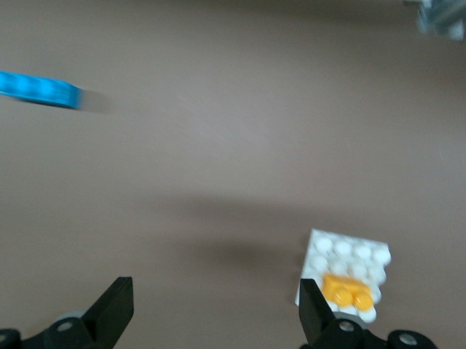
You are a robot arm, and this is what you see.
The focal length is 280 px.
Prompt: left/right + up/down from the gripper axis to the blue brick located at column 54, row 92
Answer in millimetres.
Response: Left 239 mm, up 159 mm

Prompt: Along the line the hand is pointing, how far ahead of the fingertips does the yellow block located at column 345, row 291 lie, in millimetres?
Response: 241 mm

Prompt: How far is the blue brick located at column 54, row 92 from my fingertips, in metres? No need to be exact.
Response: 0.37 m

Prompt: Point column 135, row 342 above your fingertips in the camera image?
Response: No

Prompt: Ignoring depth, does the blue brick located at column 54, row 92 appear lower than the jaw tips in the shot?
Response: No

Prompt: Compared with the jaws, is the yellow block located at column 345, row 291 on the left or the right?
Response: Right

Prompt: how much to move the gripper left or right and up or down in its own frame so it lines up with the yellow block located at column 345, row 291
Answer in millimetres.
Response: Right 173 mm, down 128 mm

